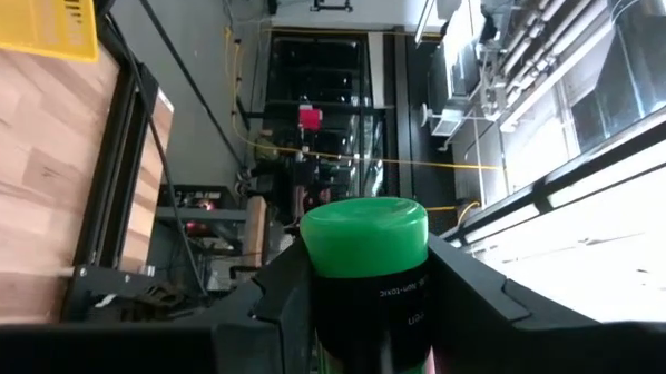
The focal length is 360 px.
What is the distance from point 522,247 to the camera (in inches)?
134.71

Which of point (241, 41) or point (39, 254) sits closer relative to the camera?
point (39, 254)

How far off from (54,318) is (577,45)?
3.36 meters

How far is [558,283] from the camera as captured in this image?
293.5cm

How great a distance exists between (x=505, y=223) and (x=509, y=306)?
8.876ft

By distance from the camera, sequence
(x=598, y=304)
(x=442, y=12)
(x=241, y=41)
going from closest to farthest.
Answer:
(x=598, y=304) → (x=241, y=41) → (x=442, y=12)

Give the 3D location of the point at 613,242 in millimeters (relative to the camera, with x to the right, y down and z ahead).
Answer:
(1883, 371, 2374)

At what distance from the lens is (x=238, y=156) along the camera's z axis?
4488mm

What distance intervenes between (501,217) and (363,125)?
3021 millimetres

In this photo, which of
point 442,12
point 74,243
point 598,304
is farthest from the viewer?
point 442,12

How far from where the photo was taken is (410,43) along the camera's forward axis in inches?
224.17

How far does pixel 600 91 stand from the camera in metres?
1.88

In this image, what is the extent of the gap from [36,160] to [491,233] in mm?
2825

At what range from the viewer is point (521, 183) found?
139.65 inches

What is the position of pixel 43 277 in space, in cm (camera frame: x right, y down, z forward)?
(-33.1, 10.4, 41.2)

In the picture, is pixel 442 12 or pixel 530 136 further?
pixel 442 12

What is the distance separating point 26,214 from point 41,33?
0.20m

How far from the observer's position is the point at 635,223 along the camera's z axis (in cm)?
220.0

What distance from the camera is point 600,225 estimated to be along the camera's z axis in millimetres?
2471

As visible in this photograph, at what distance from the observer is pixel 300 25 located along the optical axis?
215.17 inches

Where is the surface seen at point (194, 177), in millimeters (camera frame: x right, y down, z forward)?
(-1209, -82, 3157)

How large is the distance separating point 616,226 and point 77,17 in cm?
294.6

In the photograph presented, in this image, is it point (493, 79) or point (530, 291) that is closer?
point (530, 291)
